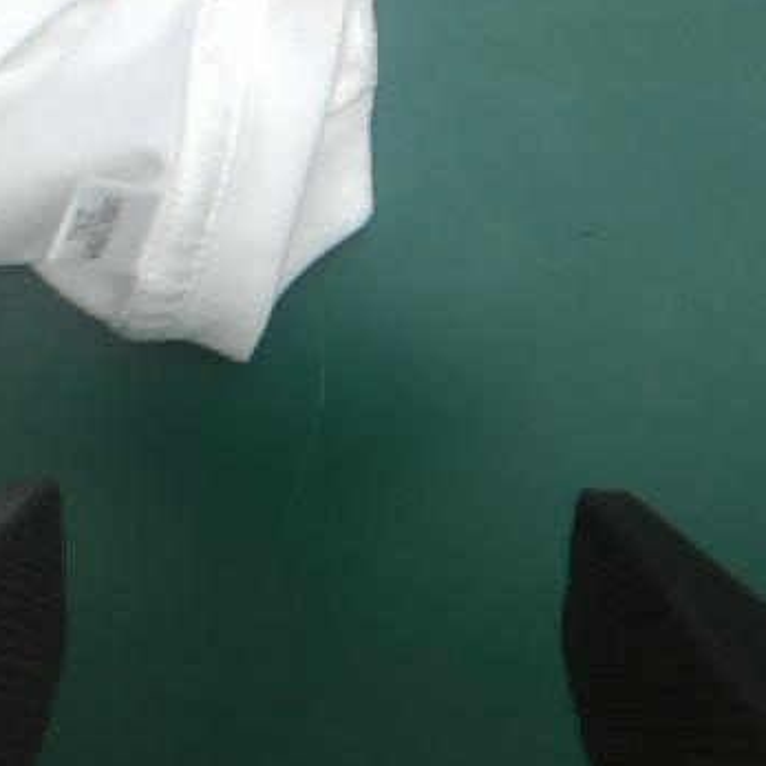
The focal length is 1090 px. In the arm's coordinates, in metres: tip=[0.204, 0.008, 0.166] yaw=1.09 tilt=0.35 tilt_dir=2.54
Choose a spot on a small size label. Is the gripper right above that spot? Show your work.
Small size label: at (102, 230)
Spot straight below the gripper: (289, 432)
Offset right in the image: about -0.032 m
Offset up in the image: about 0.038 m
Image right, in the arm's axes = (cos(yaw), sin(yaw)) = (cos(1.09), sin(1.09)) = (0.462, 0.887)
Image up, in the arm's axes = (-sin(yaw), cos(yaw)) = (-0.887, 0.462)
Move = offset right * image right + offset up * image up = -0.032 * (0.462, 0.887) + 0.038 * (-0.887, 0.462) = (-0.048, -0.011) m
New position = tip + move = (0.204, 0.008) + (-0.048, -0.011) = (0.156, -0.003) m
Length of the move = sqrt((-0.048)^2 + (-0.011)^2) = 0.049 m
Lined up (within 0.02 m)? 0.049 >= 0.02, so no
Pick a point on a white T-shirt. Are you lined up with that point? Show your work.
White T-shirt: at (58, 36)
Spot straight below the gripper: (289, 432)
Offset right in the image: about -0.045 m
Offset up in the image: about 0.076 m
Image right, in the arm's axes = (cos(yaw), sin(yaw)) = (cos(1.09), sin(1.09)) = (0.462, 0.887)
Image up, in the arm's axes = (-sin(yaw), cos(yaw)) = (-0.887, 0.462)
Move = offset right * image right + offset up * image up = -0.045 * (0.462, 0.887) + 0.076 * (-0.887, 0.462) = (-0.088, -0.005) m
New position = tip + move = (0.204, 0.008) + (-0.088, -0.005) = (0.116, 0.003) m
Length of the move = sqrt((-0.088)^2 + (-0.005)^2) = 0.088 m
Lined up (within 0.02 m)? 0.088 >= 0.02, so no
